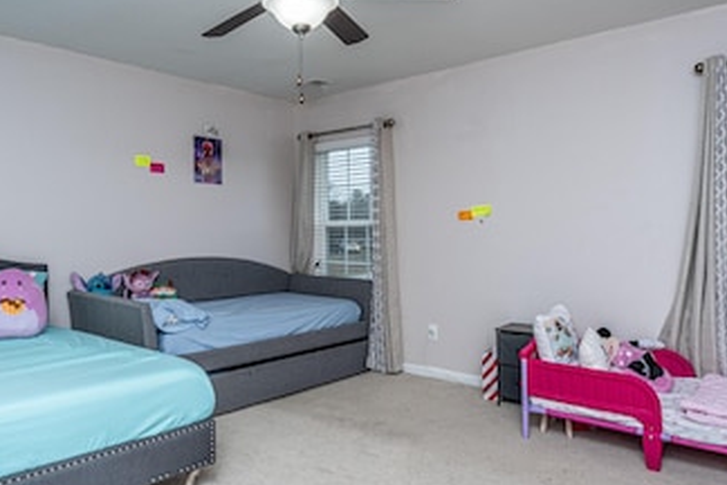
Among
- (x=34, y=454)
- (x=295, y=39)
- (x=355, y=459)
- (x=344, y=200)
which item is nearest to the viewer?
(x=34, y=454)

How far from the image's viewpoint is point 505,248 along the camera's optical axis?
452 cm

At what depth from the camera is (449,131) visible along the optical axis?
4814 mm

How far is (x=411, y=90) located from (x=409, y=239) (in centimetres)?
124

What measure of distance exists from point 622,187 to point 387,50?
1822 millimetres

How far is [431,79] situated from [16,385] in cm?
378

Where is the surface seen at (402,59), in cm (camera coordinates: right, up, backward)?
(27, 135, -448)

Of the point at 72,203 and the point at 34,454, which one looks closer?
the point at 34,454

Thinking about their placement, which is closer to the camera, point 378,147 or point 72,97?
point 72,97

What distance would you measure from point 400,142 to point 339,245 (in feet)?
3.86

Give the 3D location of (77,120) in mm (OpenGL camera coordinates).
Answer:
(-2101, 892, -4227)

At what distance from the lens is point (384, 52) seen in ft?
14.1

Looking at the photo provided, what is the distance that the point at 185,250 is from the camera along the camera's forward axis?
497 cm

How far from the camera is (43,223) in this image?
13.3 ft

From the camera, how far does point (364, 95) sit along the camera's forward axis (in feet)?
17.6

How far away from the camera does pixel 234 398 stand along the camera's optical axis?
390cm

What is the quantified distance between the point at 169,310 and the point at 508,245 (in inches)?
97.3

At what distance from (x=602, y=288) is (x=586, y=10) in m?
1.75

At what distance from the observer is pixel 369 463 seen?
3065mm

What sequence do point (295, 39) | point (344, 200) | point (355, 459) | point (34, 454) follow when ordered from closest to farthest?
point (34, 454)
point (355, 459)
point (295, 39)
point (344, 200)

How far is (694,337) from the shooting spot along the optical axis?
3.63 metres

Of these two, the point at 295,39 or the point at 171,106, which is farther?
the point at 171,106

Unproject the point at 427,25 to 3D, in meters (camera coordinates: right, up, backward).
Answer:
(0.38, 1.34, -3.77)
